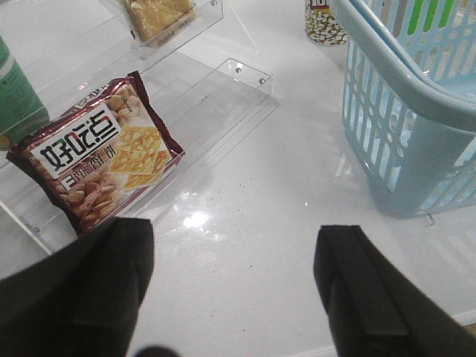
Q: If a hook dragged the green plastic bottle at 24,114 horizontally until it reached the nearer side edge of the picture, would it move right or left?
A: Left.
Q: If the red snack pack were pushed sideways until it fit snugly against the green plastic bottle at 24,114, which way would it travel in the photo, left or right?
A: Left.
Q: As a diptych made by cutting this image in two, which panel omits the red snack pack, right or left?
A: Right.
